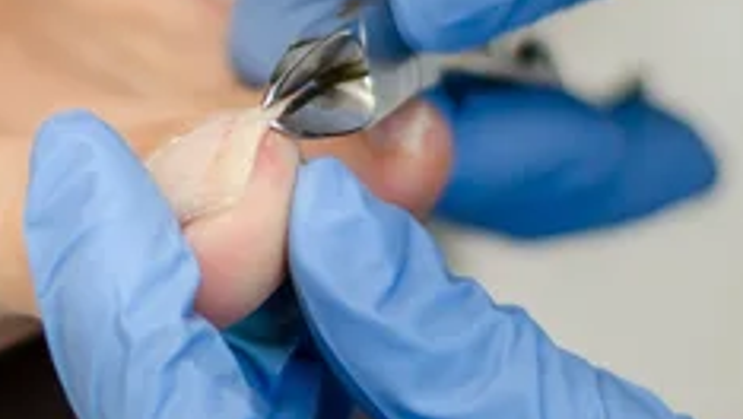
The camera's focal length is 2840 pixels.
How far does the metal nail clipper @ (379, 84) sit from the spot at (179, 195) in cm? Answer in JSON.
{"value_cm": 3.0}
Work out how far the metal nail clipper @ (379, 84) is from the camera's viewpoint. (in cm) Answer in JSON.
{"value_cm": 36.9}
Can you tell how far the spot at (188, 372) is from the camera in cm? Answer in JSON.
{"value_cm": 35.4}
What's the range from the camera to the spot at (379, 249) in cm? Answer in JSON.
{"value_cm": 35.7}
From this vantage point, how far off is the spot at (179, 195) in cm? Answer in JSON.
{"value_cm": 36.3}
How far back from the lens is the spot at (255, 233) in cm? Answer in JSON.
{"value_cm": 35.8}
